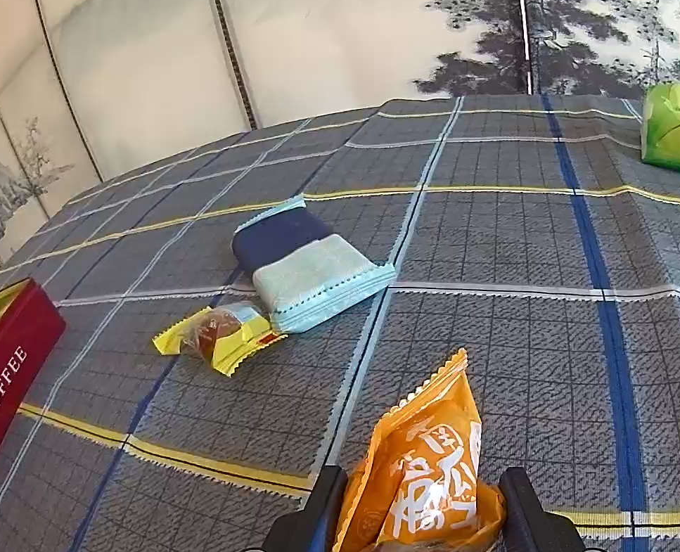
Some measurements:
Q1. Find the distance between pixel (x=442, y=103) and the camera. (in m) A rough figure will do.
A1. Approximately 0.50 m

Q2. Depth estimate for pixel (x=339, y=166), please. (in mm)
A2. Approximately 373 mm

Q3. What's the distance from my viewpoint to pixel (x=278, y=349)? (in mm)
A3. Approximately 199 mm

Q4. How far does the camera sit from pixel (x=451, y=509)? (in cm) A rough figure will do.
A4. Approximately 9 cm

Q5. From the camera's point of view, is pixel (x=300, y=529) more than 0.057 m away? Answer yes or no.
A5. Yes

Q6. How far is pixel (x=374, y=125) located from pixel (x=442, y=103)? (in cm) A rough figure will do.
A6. Approximately 11 cm

